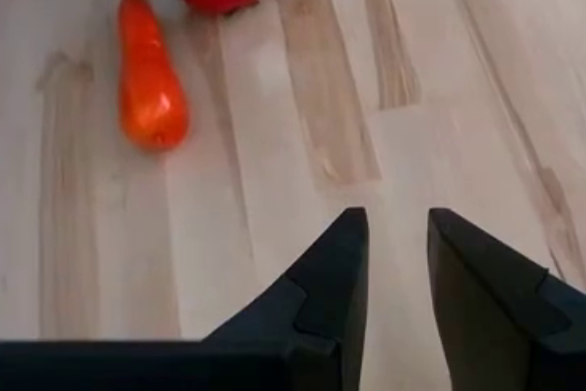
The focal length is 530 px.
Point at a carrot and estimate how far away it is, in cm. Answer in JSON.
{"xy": [146, 72], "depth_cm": 32.1}
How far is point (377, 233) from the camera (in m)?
0.32
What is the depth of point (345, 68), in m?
0.37
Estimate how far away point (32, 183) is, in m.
0.33
